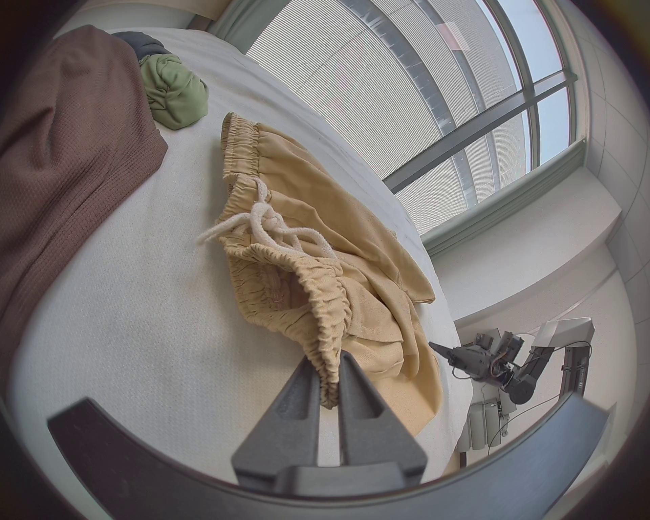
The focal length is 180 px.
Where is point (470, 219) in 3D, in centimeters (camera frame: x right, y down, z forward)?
(145.0, -40.7, 140.9)

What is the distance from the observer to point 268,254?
3.44 inches

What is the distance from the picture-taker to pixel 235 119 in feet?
0.456

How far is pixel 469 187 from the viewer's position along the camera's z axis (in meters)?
1.268

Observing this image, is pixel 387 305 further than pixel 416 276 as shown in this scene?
No

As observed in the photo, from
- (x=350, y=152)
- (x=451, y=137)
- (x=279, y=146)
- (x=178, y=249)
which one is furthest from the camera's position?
(x=451, y=137)

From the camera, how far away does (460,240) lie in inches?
62.96

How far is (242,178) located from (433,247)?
2.042m

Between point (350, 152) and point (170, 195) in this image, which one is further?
point (350, 152)

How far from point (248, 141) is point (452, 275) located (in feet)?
7.114

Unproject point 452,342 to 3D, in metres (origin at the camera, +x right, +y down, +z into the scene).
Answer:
(0.500, 0.321, 0.554)

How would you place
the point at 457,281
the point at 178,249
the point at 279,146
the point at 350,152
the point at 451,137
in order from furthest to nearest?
the point at 457,281
the point at 451,137
the point at 350,152
the point at 279,146
the point at 178,249

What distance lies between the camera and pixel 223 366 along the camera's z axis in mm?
87

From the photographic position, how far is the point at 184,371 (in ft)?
0.228

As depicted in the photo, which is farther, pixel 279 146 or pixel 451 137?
pixel 451 137

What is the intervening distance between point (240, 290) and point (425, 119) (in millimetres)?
1545

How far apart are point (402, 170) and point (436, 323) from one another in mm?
1259

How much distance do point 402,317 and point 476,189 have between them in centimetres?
192.7

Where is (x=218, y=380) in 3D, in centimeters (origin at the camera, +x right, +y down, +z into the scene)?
(-6.2, 7.0, 8.1)

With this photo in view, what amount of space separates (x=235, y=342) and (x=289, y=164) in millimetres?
146

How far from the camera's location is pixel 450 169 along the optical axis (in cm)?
115.2

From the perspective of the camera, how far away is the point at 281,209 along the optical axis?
0.453 feet

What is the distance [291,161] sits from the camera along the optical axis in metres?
0.141
